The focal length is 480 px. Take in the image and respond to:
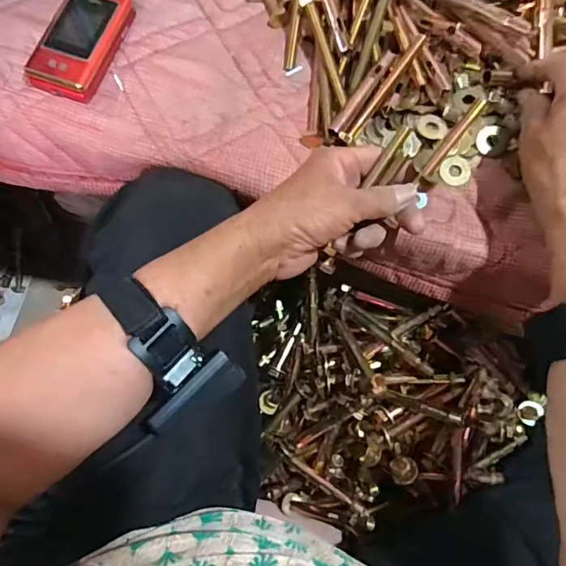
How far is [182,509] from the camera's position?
0.365m

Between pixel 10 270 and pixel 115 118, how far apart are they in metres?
0.569

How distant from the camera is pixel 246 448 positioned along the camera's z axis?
0.463 metres

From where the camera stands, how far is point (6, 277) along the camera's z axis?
0.832 metres

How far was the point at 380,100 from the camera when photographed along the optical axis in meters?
0.405

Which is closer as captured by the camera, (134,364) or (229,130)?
(134,364)

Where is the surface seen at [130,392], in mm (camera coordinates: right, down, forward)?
(-95, 68, 294)

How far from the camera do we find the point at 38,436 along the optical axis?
0.857 ft

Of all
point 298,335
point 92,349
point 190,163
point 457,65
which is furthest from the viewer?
point 298,335

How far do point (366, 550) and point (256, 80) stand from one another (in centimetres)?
47.2

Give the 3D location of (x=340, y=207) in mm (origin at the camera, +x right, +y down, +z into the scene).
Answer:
(38, -50, 325)

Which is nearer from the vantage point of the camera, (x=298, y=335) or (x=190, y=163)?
(x=190, y=163)

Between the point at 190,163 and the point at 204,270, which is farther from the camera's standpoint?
the point at 190,163

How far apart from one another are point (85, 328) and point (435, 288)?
0.294 metres

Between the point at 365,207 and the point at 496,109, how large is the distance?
17.2 centimetres

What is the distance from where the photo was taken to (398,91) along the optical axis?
0.416 meters

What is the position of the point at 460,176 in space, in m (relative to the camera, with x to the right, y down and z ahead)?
(0.145, -0.087, 0.405)

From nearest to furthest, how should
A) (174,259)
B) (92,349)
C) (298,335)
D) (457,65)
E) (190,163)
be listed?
1. (92,349)
2. (174,259)
3. (190,163)
4. (457,65)
5. (298,335)

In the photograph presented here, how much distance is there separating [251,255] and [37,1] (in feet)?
1.096

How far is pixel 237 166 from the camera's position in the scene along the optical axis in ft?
1.287

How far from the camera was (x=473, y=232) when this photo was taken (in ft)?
1.288

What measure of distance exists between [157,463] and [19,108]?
0.312 metres

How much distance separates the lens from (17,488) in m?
0.261
